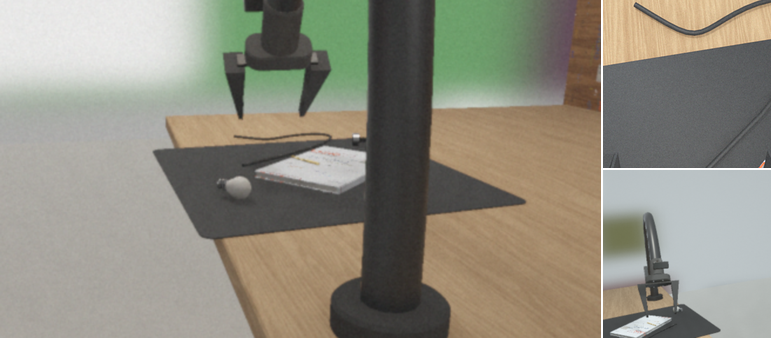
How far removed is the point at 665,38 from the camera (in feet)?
0.78

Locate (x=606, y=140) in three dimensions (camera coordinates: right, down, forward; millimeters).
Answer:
(-72, 50, 213)

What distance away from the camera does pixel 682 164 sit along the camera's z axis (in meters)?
0.21

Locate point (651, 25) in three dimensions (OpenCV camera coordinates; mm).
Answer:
(-35, -58, 240)

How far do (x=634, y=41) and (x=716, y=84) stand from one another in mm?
90

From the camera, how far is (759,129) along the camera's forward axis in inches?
8.87

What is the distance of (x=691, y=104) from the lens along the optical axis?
0.739 ft

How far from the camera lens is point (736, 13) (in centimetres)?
24.3

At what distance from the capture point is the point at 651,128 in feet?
0.71

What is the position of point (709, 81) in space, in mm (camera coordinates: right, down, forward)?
(21, -2, 231)

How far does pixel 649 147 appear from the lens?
0.21 m

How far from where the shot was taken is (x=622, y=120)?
0.713 ft

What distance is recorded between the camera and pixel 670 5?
0.25 meters
